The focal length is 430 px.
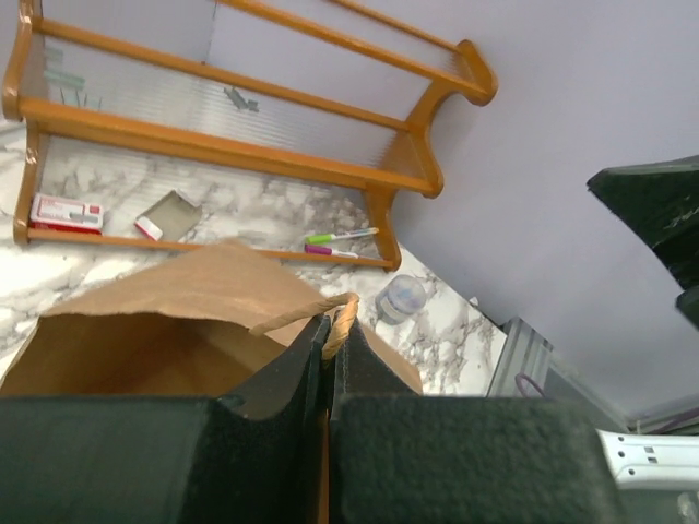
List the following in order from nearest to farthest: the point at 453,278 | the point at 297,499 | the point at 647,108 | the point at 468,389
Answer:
1. the point at 297,499
2. the point at 647,108
3. the point at 468,389
4. the point at 453,278

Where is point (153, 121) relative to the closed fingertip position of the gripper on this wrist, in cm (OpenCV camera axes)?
(-20.3, -17.2, 29.6)

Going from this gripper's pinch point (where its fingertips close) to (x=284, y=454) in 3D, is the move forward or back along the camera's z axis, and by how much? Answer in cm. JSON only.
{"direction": "back", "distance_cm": 10.0}

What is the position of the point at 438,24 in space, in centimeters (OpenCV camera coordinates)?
(11.5, -32.8, 57.3)

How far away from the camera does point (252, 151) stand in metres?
0.475

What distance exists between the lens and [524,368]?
0.714 metres

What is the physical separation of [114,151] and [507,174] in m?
0.559

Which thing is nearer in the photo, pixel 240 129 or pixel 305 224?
pixel 240 129

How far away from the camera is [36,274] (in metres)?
0.450

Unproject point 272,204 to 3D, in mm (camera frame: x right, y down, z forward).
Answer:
(-124, -97, 658)

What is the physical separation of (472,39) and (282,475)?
2.062 ft

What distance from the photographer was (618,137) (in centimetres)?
53.6

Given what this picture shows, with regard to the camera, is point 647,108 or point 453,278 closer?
point 647,108

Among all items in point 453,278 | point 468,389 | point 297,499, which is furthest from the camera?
point 453,278

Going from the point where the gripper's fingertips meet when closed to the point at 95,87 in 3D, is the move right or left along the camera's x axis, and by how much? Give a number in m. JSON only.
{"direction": "left", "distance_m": 0.254}

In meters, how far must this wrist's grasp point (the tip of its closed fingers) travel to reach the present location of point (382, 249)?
0.554

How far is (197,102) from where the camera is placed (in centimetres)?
49.1

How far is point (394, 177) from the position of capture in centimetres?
57.4

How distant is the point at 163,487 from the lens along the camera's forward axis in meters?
0.029

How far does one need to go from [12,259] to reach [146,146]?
0.218m

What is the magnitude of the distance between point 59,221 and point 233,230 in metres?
0.203

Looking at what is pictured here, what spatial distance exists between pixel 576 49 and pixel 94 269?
0.624 meters

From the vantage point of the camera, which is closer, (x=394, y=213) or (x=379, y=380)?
(x=379, y=380)

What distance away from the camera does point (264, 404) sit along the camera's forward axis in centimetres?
7.1

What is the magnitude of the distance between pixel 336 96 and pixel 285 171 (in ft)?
0.459

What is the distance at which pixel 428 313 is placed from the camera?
0.687m

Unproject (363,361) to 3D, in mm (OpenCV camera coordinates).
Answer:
(2, 21, 97)
